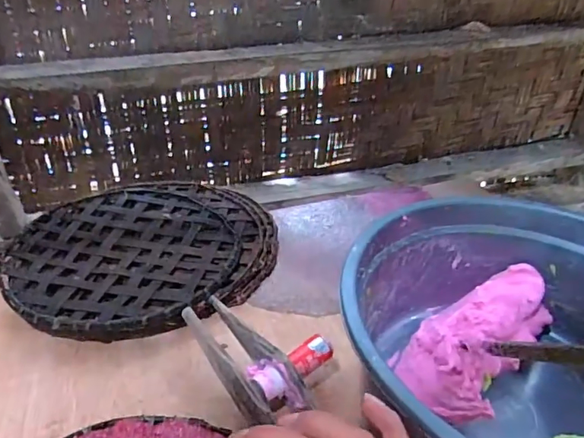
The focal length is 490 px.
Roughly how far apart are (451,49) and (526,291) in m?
0.495

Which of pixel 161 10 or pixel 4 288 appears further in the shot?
pixel 161 10

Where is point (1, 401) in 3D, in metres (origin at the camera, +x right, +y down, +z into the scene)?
(-0.343, 0.216, 0.562)

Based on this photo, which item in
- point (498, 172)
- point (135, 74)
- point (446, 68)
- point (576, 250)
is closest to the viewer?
point (576, 250)

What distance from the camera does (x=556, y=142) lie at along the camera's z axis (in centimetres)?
125.3

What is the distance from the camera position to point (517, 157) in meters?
1.226

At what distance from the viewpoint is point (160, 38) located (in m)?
0.892

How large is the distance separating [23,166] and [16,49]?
21.5cm

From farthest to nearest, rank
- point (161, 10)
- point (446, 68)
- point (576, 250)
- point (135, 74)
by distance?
point (446, 68)
point (161, 10)
point (135, 74)
point (576, 250)

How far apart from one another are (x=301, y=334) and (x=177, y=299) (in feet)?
0.585

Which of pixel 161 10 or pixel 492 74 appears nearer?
pixel 161 10

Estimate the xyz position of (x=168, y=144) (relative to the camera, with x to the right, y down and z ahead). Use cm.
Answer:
(-25.0, -15.0, 97.9)

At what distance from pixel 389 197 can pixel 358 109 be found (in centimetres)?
21.0

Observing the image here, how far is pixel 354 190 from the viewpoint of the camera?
40.10 inches

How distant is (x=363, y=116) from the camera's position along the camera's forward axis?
41.36 inches

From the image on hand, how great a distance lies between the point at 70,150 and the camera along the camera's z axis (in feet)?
3.043

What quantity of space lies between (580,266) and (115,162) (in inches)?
31.86

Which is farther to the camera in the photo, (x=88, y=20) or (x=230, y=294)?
(x=88, y=20)

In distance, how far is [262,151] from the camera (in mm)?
1026

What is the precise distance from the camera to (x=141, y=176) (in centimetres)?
98.4

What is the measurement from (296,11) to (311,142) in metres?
0.263

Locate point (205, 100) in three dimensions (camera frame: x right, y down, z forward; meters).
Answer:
(-0.170, -0.232, 0.953)

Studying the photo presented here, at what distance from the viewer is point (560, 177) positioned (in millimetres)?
1327
